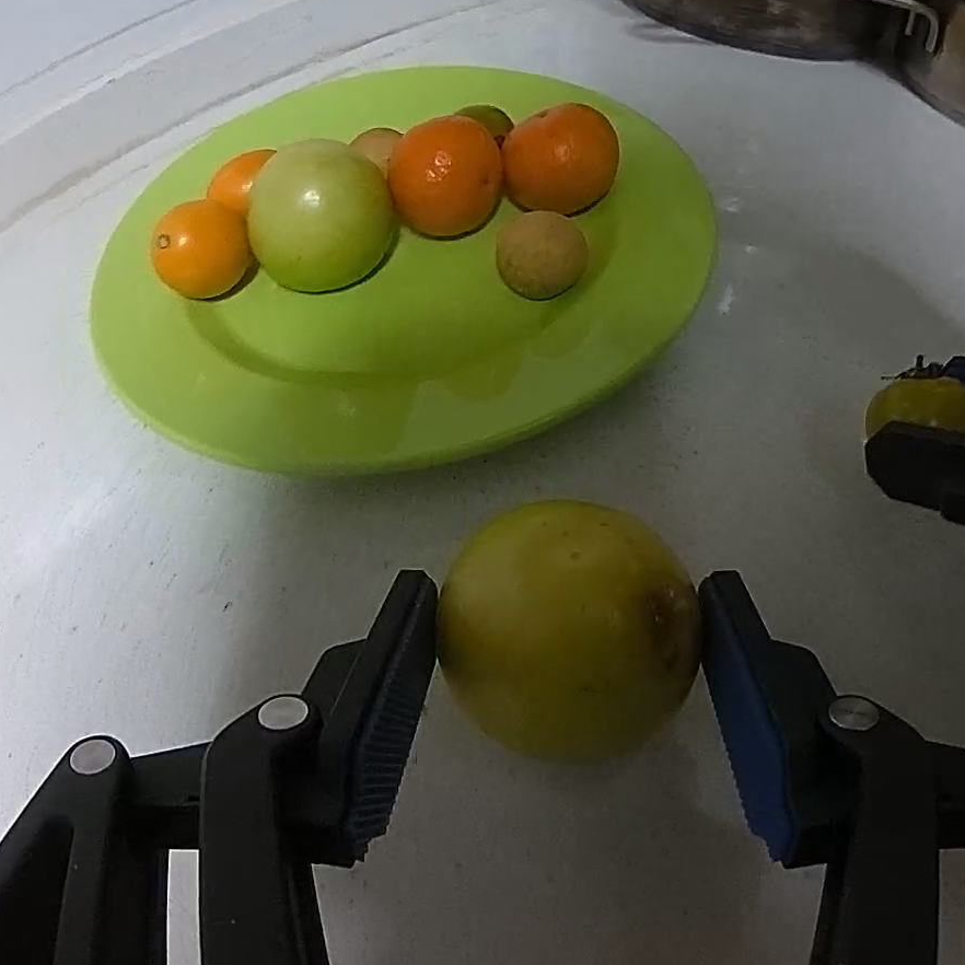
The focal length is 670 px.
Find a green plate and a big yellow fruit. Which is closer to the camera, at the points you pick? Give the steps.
Green plate: pixel (419, 365), depth: about 18.9 cm
Big yellow fruit: pixel (571, 621), depth: about 9.6 cm
Depths: 9.6 < 18.9
Closer to the camera: big yellow fruit
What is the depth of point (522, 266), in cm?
19.4
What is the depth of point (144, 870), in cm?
5.4
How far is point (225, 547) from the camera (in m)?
0.157
